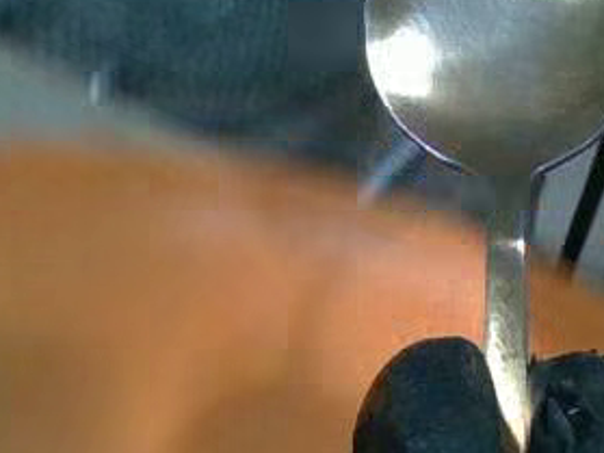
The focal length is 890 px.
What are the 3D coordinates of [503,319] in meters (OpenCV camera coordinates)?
(0.024, 0.011, 0.102)

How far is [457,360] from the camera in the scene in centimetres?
8.5

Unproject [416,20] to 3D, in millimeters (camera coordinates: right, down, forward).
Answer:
(17, -29, 127)

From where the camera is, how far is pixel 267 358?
168 mm

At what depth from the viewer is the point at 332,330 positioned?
17.0 centimetres

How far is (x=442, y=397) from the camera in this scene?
0.077m

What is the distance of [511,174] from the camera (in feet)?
0.391

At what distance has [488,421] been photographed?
74mm

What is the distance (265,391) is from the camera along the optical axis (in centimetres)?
16.4

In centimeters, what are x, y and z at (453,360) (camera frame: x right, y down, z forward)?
(1.5, 1.3, 8.5)

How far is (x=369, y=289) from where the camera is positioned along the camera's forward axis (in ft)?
0.567

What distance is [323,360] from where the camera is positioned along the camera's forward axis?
166 millimetres
